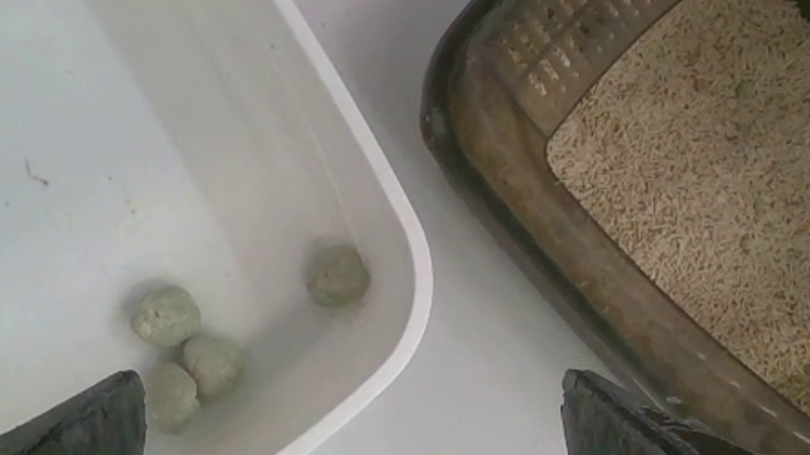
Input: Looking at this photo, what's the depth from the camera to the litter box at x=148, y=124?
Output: 37.9 cm from the camera.
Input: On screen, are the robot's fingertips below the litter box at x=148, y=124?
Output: Yes.
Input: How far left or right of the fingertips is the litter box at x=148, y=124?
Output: About 11.1 cm left, I think.
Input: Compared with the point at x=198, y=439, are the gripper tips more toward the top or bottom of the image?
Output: The gripper tips are nearer the top of the image than the point at x=198, y=439.
